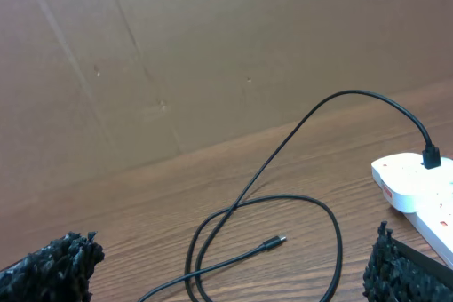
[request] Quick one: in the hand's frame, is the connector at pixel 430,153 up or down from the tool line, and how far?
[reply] down: 5.2cm
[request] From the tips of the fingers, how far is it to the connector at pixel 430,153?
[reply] approximately 26.4cm
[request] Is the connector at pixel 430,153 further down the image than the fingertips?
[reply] no
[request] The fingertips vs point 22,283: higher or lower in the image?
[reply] higher
